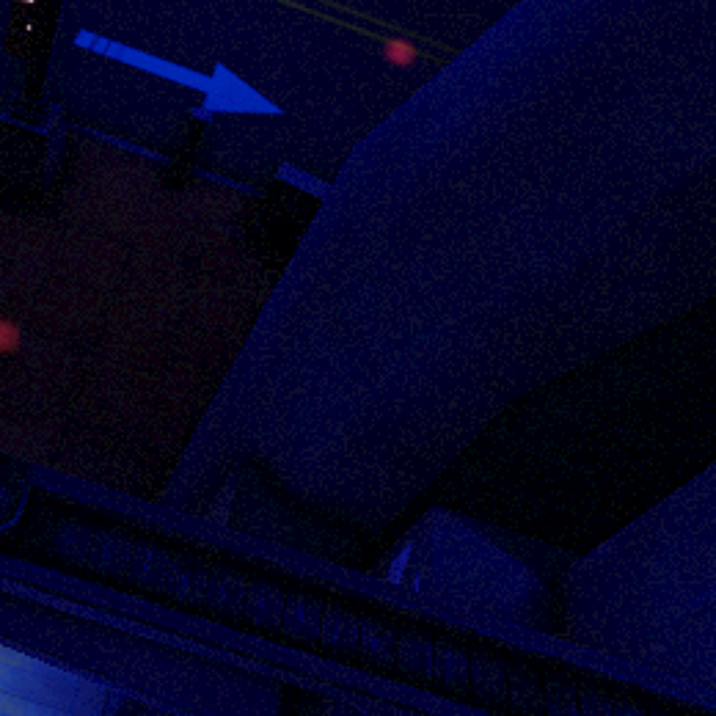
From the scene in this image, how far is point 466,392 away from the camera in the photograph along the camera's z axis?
4.00 metres

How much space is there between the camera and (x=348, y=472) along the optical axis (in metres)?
4.58

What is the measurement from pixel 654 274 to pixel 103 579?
2588 millimetres

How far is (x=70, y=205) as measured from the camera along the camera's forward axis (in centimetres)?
888

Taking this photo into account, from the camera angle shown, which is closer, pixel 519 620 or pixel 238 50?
pixel 519 620

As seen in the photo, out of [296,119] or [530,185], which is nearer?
[530,185]

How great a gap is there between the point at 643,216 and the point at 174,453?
5567 mm

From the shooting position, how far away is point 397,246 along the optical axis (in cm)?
373

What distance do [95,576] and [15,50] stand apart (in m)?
7.51

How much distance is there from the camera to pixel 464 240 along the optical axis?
3538 mm

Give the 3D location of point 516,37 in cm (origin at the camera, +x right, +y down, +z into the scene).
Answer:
(67, -136, 367)

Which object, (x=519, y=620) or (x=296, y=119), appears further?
(x=296, y=119)

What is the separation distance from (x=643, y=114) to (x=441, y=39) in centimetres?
1217

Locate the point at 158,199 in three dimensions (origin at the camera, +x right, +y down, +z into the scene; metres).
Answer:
(-2.22, -1.75, 9.45)

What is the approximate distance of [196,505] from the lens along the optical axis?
562cm

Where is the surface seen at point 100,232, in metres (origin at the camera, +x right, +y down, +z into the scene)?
(-2.69, -1.30, 8.85)

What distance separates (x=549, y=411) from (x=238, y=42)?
9216mm

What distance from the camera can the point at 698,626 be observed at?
2.76m

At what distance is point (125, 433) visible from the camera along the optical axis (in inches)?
307

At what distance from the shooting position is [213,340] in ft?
28.7

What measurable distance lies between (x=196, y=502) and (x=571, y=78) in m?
3.54

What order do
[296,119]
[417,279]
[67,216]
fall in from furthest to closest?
[296,119], [67,216], [417,279]

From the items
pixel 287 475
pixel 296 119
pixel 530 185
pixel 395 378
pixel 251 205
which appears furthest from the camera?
pixel 296 119
